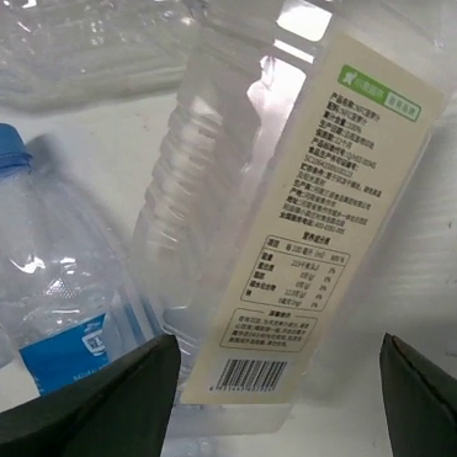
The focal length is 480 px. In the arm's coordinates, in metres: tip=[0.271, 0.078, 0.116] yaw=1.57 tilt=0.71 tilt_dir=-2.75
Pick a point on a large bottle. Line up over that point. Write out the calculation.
Large bottle: at (380, 73)
Spot straight below the gripper: (307, 320)
Gap right in the picture ≈ 0.024 m
Gap up in the picture ≈ 0.081 m
Picture right, in the arm's axes = (cos(yaw), sin(yaw)) = (cos(1.57), sin(1.57)) = (0.001, 1.000)
Picture up, in the arm's axes = (-sin(yaw), cos(yaw)) = (-1.000, 0.001)
Move = gap right · picture right + gap up · picture up = 0.024 · (0.001, 1.000) + 0.081 · (-1.000, 0.001) = (-0.081, 0.024) m
New position = tip + move = (0.271, 0.078) + (-0.081, 0.024) = (0.190, 0.102) m
Length of the move = √((-0.081)² + 0.024²) = 0.084 m
Lined up already (within 0.02 m)? 0.084 ≥ 0.02, so no
